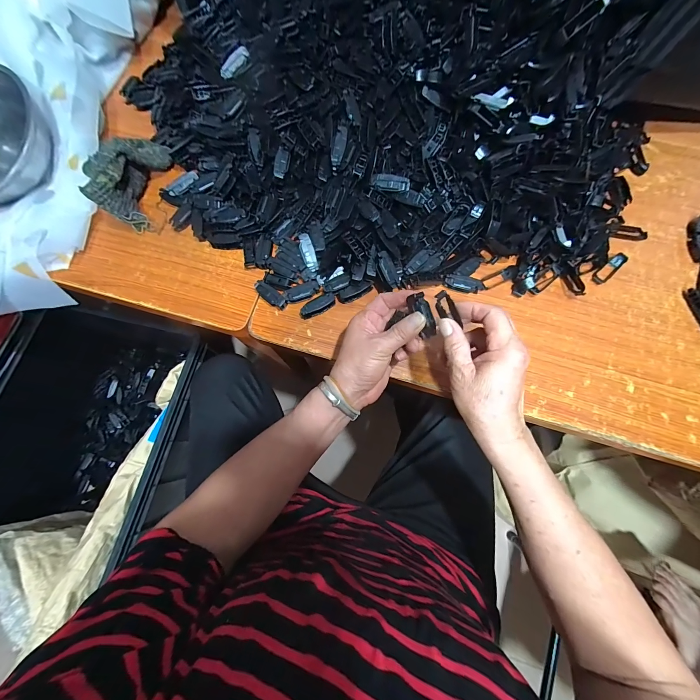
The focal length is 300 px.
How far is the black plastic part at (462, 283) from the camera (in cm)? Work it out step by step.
Opposite edges: (444, 280), (486, 288)
True span: about 5.8 cm
Apparent span = sqrt((486 - 444)^2 + (288 - 280)^2) = 43 px
Depth = focal length * true span / apparent span = 300 * 5.8 / 43 = 40.5 cm
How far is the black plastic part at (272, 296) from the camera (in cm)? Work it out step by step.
Opposite edges: (255, 284), (286, 306)
True span: about 5.1 cm
Apparent span = sqrt((286 - 255)^2 + (306 - 284)^2) = 38 px
Depth = focal length * true span / apparent span = 300 * 5.1 / 38 = 40.3 cm
